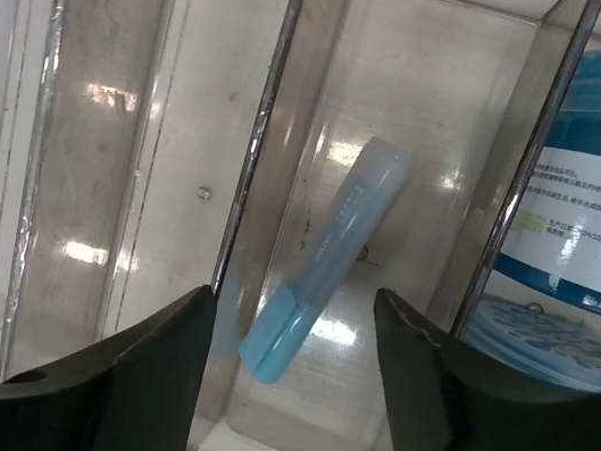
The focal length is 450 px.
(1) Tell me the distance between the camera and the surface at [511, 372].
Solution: 7.9 cm.
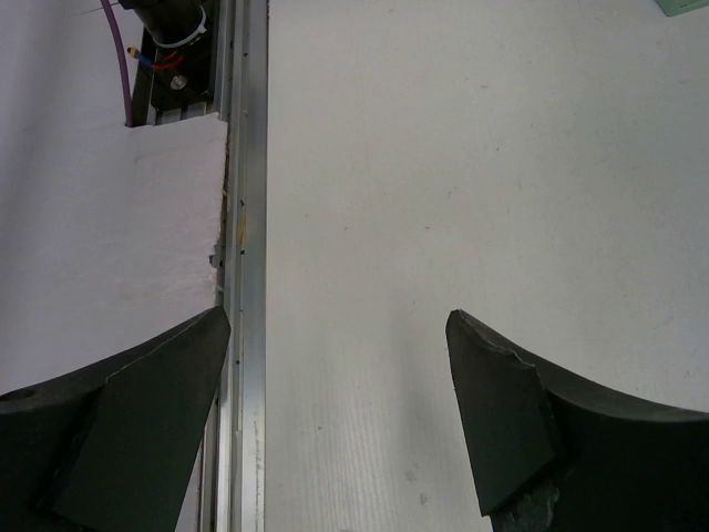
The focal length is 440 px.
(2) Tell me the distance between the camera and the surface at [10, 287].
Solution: 41.7 cm.
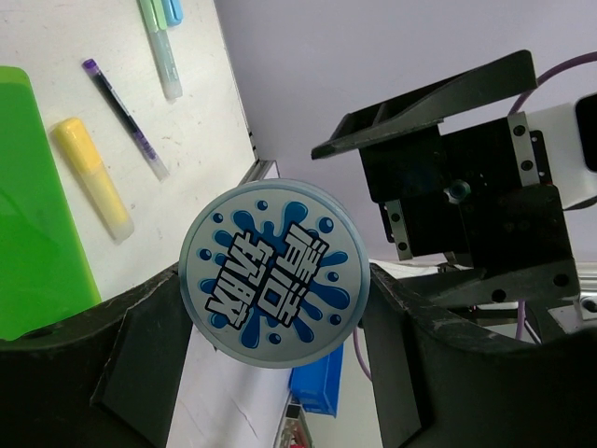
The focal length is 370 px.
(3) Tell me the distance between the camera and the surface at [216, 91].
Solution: 55.5 cm.
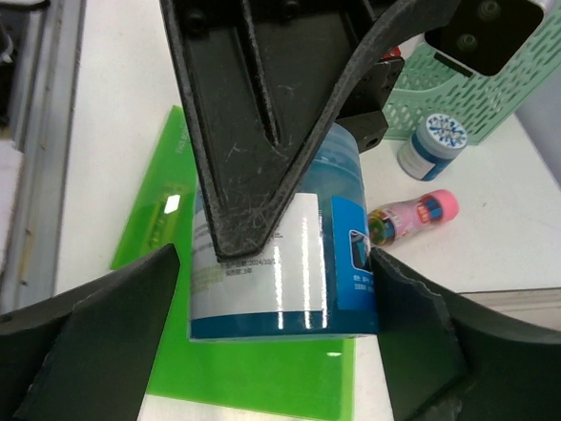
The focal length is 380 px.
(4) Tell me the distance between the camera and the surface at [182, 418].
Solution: 30.7 cm.
